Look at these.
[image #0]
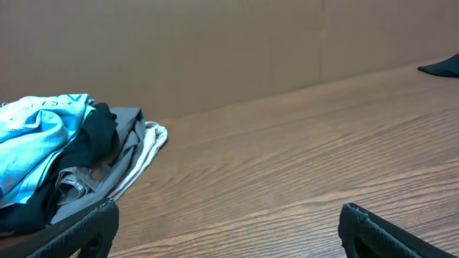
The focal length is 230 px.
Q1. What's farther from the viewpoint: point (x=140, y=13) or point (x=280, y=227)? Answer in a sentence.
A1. Of point (x=140, y=13) and point (x=280, y=227), the camera is farther from point (x=140, y=13).

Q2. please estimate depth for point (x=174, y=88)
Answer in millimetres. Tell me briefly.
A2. Point (x=174, y=88) is at a depth of 581 mm.

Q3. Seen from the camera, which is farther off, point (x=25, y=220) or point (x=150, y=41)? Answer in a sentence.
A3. Of point (x=25, y=220) and point (x=150, y=41), the camera is farther from point (x=150, y=41).

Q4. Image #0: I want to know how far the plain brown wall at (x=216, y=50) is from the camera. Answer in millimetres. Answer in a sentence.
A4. The plain brown wall at (x=216, y=50) sits 558 mm from the camera.

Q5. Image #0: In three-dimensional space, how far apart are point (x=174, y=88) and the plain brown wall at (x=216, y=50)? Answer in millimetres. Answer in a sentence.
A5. The plain brown wall at (x=216, y=50) lies at a distance from point (x=174, y=88) of about 138 mm.

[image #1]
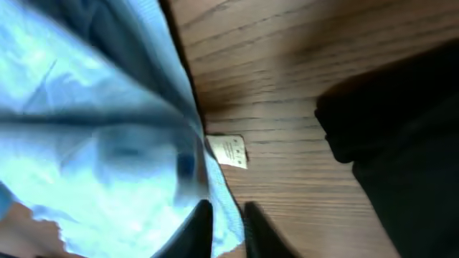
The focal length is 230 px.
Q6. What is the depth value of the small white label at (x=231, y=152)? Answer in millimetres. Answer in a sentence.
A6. Judging by eye, the small white label at (x=231, y=152) is 162 mm from the camera.

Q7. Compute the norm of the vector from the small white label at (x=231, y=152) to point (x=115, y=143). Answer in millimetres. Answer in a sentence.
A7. Measured point to point, the small white label at (x=231, y=152) and point (x=115, y=143) are 103 mm apart.

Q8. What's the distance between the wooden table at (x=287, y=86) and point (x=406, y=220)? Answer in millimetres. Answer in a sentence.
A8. From the wooden table at (x=287, y=86) to point (x=406, y=220) it is 112 mm.

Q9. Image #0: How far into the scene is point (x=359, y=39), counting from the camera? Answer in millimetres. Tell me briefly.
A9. Measured from the camera, point (x=359, y=39) is 626 mm away.

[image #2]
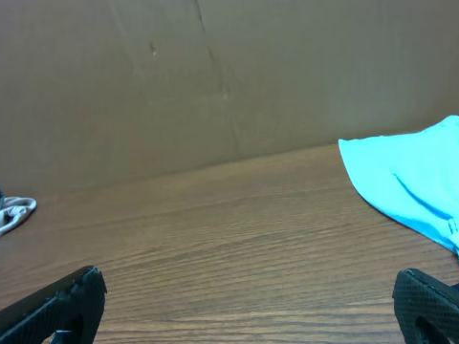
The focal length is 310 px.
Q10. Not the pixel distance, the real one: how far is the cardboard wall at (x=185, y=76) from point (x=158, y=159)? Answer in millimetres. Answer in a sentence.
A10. From the cardboard wall at (x=185, y=76) to point (x=158, y=159) it is 191 mm.

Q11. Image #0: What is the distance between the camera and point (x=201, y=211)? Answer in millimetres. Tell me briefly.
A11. The camera's distance to point (x=201, y=211) comes out to 324 mm.

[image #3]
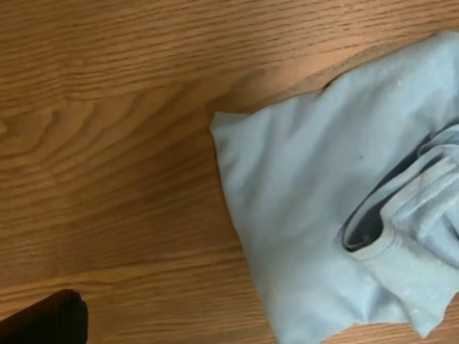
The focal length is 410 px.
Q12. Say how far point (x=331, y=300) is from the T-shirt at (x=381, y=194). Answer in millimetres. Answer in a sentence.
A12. Between point (x=331, y=300) and the T-shirt at (x=381, y=194), the distance is 88 mm.

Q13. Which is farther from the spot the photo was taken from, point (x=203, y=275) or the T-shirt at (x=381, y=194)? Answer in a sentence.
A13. Between point (x=203, y=275) and the T-shirt at (x=381, y=194), the one lying at greater depth is point (x=203, y=275).

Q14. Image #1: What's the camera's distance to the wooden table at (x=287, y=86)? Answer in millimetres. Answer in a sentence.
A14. Judging by eye, the wooden table at (x=287, y=86) is 121 mm from the camera.

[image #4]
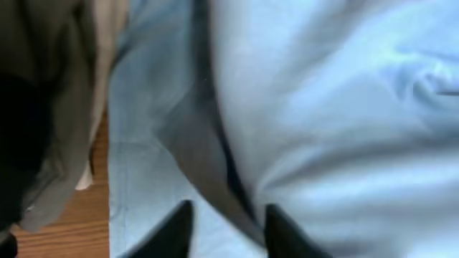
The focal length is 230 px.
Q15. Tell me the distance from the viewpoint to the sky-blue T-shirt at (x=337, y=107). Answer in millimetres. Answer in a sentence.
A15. The photo places the sky-blue T-shirt at (x=337, y=107) at a depth of 201 mm.

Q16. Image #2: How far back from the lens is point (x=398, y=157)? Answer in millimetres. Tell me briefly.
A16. Measured from the camera, point (x=398, y=157) is 478 mm away.

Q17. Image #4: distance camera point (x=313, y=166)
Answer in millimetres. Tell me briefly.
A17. The range from the camera to point (x=313, y=166) is 218 mm.

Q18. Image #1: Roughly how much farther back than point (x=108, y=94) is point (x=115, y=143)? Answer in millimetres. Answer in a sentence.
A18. The additional distance from the camera to point (x=115, y=143), beyond point (x=108, y=94), is 30 mm.

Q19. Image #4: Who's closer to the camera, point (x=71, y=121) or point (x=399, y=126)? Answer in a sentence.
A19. In the comparison between point (x=71, y=121) and point (x=399, y=126), the closer to the camera is point (x=71, y=121).

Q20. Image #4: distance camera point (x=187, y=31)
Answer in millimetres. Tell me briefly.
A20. In camera coordinates, point (x=187, y=31) has a depth of 167 mm.

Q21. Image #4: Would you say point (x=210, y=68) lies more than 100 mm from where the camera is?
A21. Yes

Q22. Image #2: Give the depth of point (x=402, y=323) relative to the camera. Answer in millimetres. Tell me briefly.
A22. The range from the camera to point (x=402, y=323) is 88 mm.

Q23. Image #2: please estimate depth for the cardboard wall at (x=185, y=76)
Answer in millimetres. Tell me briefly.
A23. The cardboard wall at (x=185, y=76) sits 584 mm from the camera.

